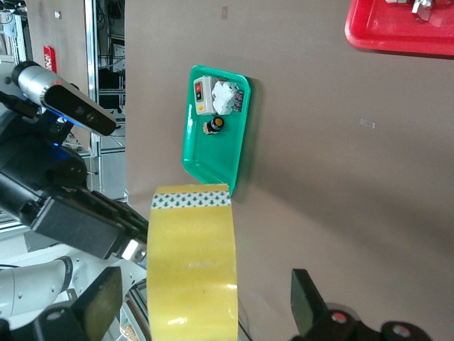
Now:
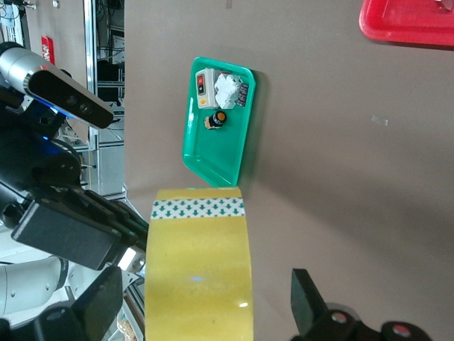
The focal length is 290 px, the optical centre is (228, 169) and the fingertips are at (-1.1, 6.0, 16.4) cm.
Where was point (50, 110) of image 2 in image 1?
[59, 119]
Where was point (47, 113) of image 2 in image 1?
[57, 121]
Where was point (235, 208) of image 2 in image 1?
[222, 199]
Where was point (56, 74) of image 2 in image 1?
[67, 87]
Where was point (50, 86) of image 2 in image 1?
[62, 98]
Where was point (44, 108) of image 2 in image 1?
[54, 118]
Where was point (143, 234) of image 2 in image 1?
[144, 229]
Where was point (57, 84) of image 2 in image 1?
[68, 97]
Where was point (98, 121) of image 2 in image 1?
[103, 129]
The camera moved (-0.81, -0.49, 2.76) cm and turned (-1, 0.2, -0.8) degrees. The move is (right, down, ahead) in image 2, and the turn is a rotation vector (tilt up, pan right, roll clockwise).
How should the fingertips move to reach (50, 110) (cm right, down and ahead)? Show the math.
Match in image 1: (59, 119)
Lens distortion: small
Corrected for the turn = (59, 119) rotated by (1, -0.2, 0.8) degrees = (58, 111)
Shift in x = 58 - 50 = 8 px, too small to triangulate
Depth ≈ 26.5 cm
Right of the camera ≈ -16.5 cm
Down from the camera ≈ -5.5 cm
Offset = (right, down, depth) - fingertips = (-16.5, -5.5, 26.5) - (-1.1, 6.0, 16.4) = (-15.4, -11.5, 10.1) cm
Between the fingers? no
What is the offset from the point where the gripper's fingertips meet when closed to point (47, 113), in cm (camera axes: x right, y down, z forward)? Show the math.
Match in image 1: (57, 121)
Lens distortion: small
Corrected for the turn = (57, 121) rotated by (1, -0.2, 0.8) degrees = (56, 113)
Shift in x = 56 - 47 = 9 px, too small to triangulate
Depth ≈ 26.3 cm
Right of the camera ≈ -16.7 cm
Down from the camera ≈ -5.2 cm
Offset = (right, down, depth) - fingertips = (-16.7, -5.2, 26.3) - (-1.1, 6.0, 16.4) = (-15.6, -11.2, 9.9) cm
Between the fingers? no
